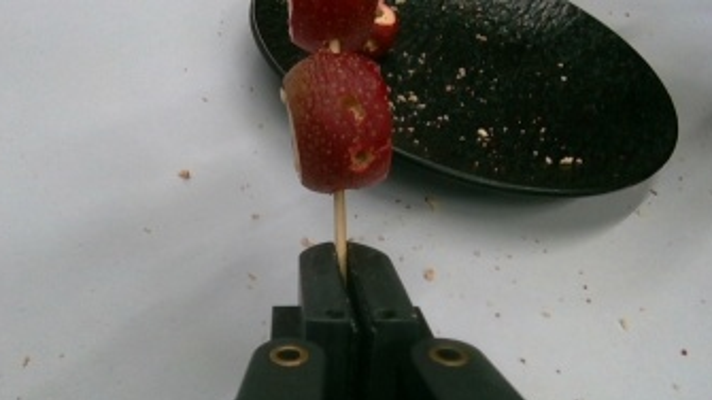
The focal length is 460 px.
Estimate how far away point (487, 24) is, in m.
0.269
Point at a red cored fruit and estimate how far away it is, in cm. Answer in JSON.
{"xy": [332, 86], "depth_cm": 7.7}
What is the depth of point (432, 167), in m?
0.164
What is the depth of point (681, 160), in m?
0.234
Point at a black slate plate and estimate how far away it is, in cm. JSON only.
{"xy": [536, 111], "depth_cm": 22.2}
